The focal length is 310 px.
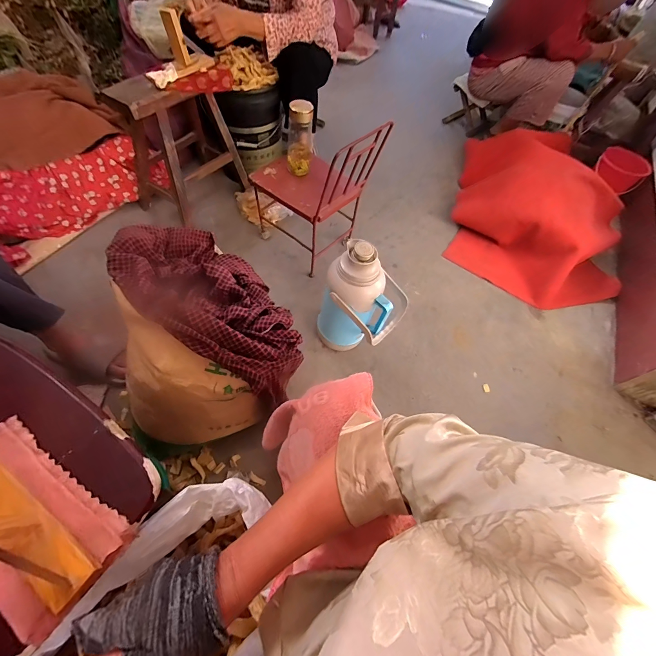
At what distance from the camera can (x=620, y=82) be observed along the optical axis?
1425 mm

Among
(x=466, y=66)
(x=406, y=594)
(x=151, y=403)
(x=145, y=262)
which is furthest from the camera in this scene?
(x=466, y=66)

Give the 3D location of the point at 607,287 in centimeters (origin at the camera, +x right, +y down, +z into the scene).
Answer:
(105.5, -15.3, 117.5)

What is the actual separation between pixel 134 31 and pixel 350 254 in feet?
3.851

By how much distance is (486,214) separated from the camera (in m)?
1.263

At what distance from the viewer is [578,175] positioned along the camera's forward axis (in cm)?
116.5

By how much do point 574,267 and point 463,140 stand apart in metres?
1.082

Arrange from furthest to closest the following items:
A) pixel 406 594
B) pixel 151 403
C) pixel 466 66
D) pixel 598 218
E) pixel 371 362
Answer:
pixel 466 66, pixel 598 218, pixel 371 362, pixel 151 403, pixel 406 594

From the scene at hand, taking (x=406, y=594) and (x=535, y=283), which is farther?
(x=535, y=283)

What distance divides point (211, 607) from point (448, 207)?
159.9 centimetres

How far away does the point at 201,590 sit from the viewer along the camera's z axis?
0.276m

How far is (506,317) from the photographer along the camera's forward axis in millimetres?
1130

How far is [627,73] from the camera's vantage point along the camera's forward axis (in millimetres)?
1386

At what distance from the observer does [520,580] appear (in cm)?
17.7

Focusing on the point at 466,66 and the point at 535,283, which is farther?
the point at 466,66

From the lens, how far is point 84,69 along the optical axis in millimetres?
1341

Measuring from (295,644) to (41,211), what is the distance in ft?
4.468

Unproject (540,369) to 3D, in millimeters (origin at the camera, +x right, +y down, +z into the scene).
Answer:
(718, 141, 1051)

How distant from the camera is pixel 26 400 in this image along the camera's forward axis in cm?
43.9

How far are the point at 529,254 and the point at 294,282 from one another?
3.024ft

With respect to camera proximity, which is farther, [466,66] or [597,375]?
[466,66]

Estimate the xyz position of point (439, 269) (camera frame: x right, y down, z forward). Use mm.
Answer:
(439, -230, 1227)

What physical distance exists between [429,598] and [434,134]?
6.429 ft
